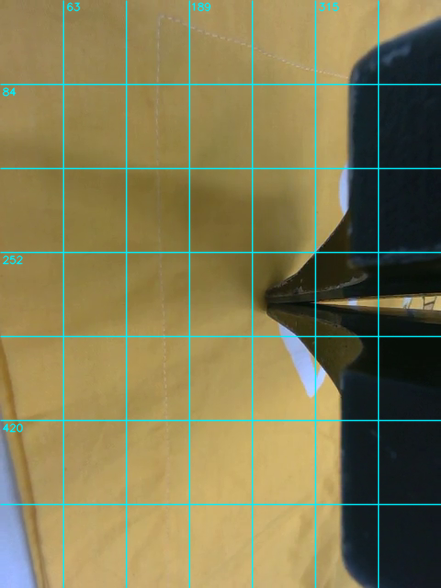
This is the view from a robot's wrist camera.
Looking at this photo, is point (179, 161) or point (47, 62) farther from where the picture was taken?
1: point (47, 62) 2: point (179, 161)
2: point (179, 161)
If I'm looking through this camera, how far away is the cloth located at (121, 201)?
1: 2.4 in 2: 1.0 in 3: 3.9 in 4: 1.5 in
3: 3.9 in
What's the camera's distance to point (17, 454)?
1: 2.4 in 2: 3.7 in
2: 3.7 in
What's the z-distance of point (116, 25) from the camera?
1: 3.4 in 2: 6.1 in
1: 3.4 in
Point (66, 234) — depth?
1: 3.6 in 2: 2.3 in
1: 3.6 in
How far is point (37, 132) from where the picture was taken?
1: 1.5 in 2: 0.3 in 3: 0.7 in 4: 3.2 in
4: 3.2 in
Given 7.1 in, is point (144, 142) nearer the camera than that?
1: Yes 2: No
1: Yes
